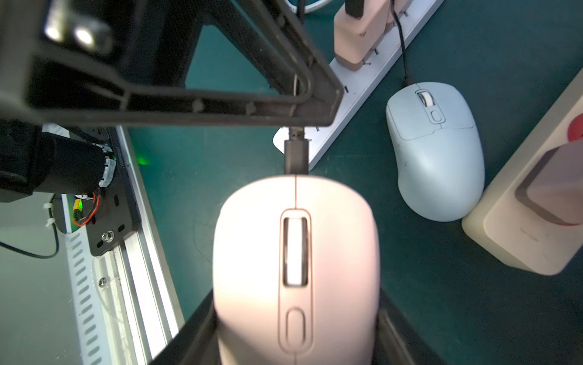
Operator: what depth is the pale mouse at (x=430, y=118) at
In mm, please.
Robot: around 162 mm
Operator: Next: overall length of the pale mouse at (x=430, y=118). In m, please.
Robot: around 0.109 m
